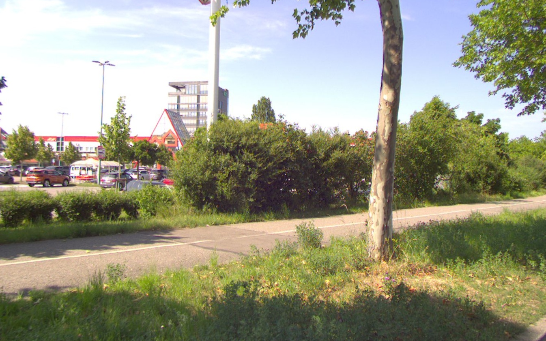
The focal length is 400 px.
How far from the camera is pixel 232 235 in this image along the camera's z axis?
9.03 meters

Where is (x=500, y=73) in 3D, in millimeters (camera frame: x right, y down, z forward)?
(9611, -3956, 17932)

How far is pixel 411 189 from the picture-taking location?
74.6 ft

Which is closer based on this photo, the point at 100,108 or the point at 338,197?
the point at 338,197

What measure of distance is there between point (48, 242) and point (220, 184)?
16.9 feet

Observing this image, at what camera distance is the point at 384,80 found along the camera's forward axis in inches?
220

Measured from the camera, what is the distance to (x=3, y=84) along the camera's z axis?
27.0 feet

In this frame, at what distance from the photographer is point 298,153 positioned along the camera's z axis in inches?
588

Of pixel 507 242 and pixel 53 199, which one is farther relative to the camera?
pixel 53 199

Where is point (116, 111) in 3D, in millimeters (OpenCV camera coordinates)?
(-7183, -2606, 17913)

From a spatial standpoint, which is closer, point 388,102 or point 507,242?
point 388,102

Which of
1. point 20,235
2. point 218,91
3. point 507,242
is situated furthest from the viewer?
point 218,91

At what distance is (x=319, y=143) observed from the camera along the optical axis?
16077mm

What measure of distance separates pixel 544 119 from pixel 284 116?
78.6 ft

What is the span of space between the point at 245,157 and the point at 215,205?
5.60 ft

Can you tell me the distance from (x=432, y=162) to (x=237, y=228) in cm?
1553

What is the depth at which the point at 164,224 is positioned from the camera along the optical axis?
998 cm

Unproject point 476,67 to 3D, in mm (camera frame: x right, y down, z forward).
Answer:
(8909, -4363, 18529)

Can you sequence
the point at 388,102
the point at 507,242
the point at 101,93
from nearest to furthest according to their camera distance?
the point at 388,102 → the point at 507,242 → the point at 101,93

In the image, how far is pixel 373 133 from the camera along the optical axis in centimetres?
2006

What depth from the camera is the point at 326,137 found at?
1630cm

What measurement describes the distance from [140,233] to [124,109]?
10.5 meters

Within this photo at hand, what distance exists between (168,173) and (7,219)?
17.7 feet
